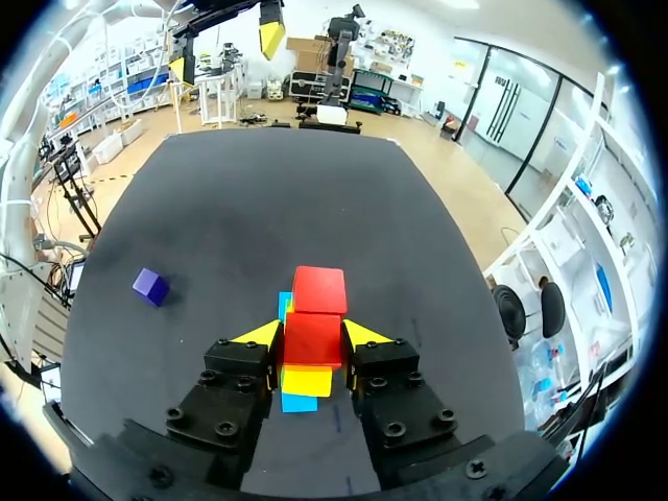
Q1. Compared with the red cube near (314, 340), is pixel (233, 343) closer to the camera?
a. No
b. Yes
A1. b

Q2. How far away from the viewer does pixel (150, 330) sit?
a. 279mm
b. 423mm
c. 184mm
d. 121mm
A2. c

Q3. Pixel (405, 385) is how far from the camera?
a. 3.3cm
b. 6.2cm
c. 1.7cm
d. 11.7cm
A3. b

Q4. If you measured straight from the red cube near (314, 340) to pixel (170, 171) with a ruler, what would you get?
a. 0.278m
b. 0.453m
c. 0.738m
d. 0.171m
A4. b

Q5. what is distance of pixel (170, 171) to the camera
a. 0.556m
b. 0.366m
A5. b

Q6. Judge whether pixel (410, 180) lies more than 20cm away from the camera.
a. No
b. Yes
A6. b

